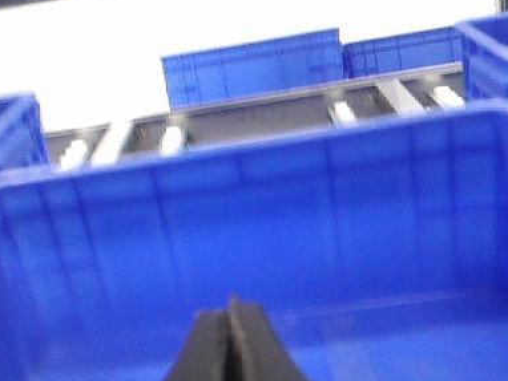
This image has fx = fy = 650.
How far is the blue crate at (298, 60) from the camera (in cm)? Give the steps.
Actual size: about 39.6 cm
Edge pixels: (167, 83), (340, 54)
Apparent size = sqrt((340 - 167)^2 + (83 - 54)^2) = 175 px
Distance = focal length * actual size / apparent size = 650 * 39.6 / 175 = 147.1 cm
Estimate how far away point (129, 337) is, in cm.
56.4
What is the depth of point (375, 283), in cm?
54.0
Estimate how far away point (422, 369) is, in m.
0.467
